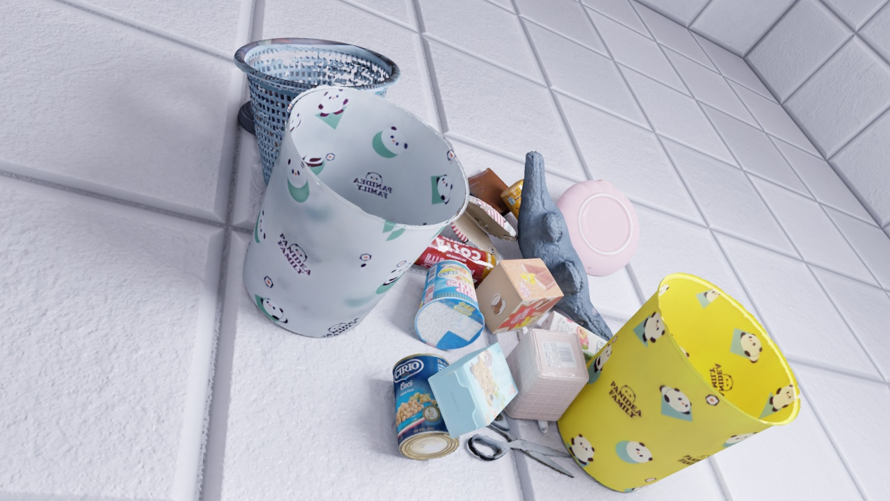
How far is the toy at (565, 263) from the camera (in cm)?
109.9
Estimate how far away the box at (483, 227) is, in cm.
106.8
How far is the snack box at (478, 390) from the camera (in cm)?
79.9
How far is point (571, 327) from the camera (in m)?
1.018
